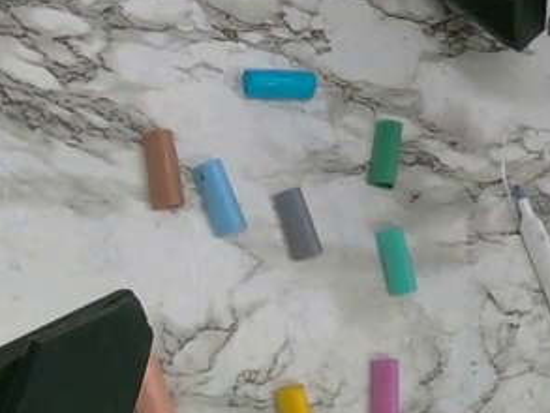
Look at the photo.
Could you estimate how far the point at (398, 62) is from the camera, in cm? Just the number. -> 35.3
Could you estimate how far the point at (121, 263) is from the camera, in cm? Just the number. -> 29.5
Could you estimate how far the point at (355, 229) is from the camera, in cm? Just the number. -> 33.3
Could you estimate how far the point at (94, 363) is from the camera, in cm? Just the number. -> 12.9
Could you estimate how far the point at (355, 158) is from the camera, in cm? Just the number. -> 33.8
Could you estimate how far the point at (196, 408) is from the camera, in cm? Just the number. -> 29.9
